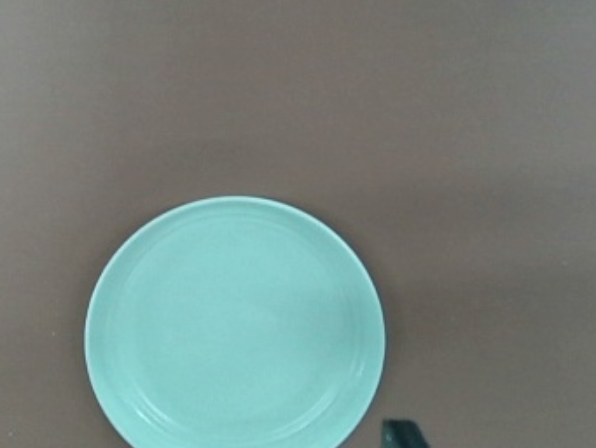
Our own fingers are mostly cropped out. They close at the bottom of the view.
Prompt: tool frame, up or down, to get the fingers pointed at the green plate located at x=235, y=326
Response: down

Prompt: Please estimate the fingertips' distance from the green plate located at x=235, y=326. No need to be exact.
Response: 12 inches

